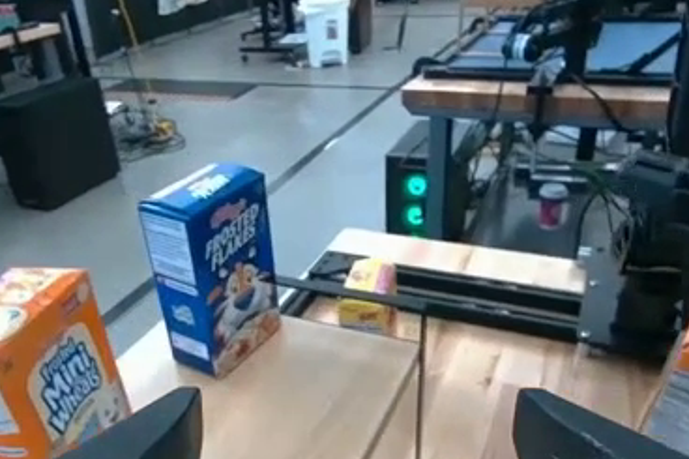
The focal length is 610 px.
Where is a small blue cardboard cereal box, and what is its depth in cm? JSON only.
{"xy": [205, 220], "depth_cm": 35.1}
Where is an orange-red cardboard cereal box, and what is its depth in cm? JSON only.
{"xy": [14, 360], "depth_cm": 25.0}
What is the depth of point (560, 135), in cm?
306.9
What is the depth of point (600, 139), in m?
3.01
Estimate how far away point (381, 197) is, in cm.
305.9
